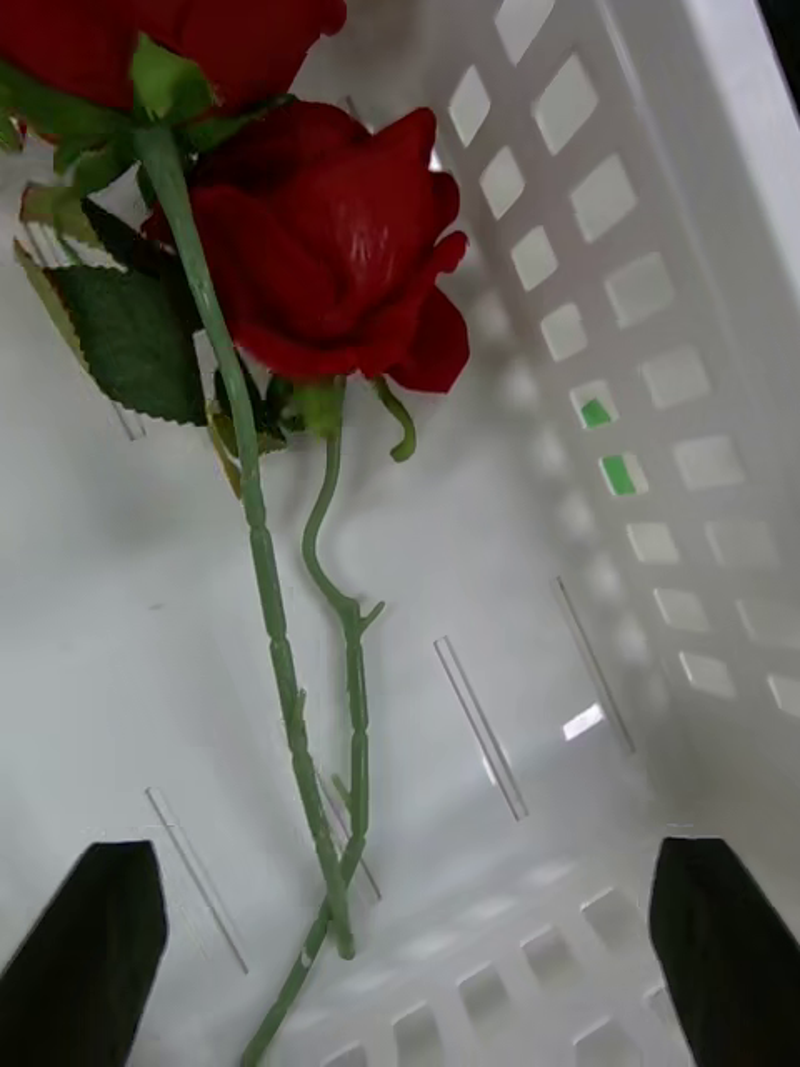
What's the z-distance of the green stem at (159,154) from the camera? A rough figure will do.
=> Seen from the camera, the green stem at (159,154) lies at a depth of 14cm.
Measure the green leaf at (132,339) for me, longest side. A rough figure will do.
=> Measured end to end, the green leaf at (132,339) is approximately 4cm.
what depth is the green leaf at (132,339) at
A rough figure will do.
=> In camera coordinates, the green leaf at (132,339) has a depth of 16cm.
